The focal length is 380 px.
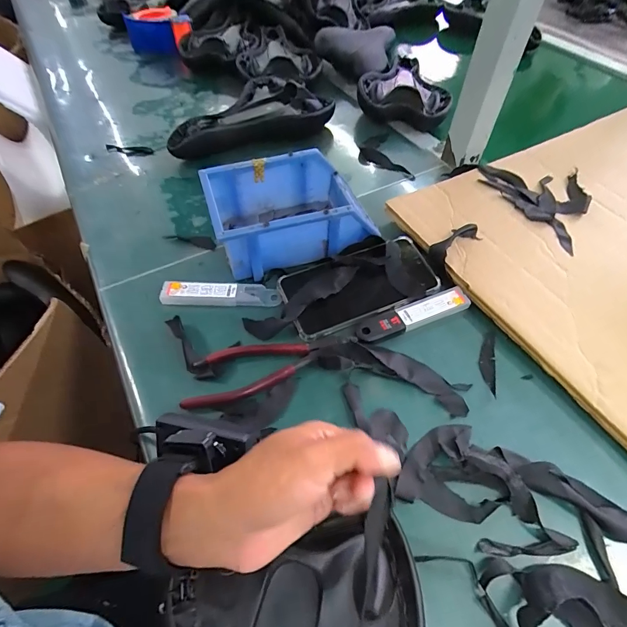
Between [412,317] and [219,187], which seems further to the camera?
[219,187]

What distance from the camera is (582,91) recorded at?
1.367 metres

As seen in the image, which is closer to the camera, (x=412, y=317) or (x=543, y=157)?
(x=412, y=317)

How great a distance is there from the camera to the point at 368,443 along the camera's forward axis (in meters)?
0.217

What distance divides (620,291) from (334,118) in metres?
0.476

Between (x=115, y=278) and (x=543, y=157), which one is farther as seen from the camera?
(x=543, y=157)

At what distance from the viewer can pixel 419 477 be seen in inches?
11.99

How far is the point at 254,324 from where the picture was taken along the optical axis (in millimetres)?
385

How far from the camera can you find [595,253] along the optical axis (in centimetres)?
44.3

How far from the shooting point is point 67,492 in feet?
0.740

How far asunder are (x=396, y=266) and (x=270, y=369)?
177mm

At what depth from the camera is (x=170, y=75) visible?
76.1cm

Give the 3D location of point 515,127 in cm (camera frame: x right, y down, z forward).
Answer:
(88.8, -81.9, 166.0)

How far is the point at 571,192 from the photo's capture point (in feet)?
1.648

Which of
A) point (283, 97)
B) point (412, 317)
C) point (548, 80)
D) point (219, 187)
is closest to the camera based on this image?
point (412, 317)

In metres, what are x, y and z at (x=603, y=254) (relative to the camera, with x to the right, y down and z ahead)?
(0.339, -0.069, 0.441)

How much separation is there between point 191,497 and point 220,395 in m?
0.138

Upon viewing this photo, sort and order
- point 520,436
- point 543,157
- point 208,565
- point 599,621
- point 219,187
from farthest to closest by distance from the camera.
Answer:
point 543,157 > point 219,187 > point 520,436 > point 599,621 > point 208,565

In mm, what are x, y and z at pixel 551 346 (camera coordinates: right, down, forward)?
(233, 32, 370)

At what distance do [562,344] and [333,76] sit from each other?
63.0cm

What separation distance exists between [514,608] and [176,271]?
429 mm

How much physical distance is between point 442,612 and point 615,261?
0.410 metres

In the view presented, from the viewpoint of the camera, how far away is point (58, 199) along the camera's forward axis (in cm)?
74.9
